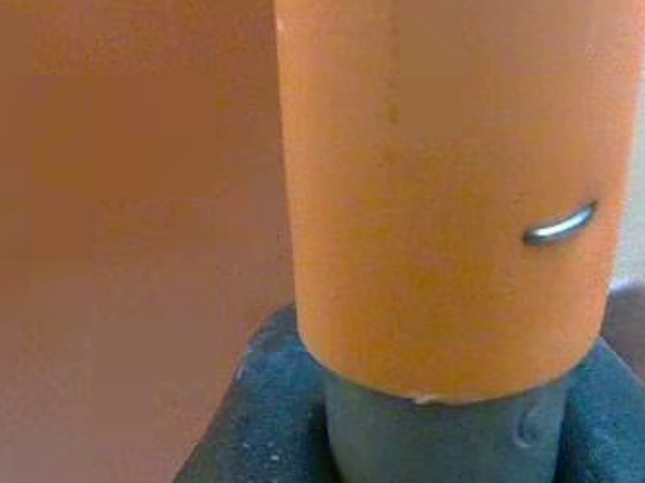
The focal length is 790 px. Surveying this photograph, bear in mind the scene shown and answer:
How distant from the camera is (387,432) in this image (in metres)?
0.060

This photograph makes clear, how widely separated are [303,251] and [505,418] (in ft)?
0.065

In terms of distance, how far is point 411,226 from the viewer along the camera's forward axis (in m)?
0.055

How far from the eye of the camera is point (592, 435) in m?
0.064

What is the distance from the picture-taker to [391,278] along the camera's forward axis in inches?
2.17

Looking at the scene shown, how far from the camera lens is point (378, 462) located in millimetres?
62

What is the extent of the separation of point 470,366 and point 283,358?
22 millimetres

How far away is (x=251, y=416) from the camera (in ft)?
0.220

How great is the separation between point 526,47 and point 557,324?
0.020 m

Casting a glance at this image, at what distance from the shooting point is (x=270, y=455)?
0.208 feet

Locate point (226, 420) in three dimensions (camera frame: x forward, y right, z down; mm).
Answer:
(69, -8, 16)

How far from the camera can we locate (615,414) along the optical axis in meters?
0.065

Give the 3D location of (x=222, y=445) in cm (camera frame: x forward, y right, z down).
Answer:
(6.5, -0.8, 1.7)

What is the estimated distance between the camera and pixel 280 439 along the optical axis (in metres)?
0.065

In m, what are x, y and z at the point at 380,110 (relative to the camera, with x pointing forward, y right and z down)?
(0.057, 0.004, -0.009)
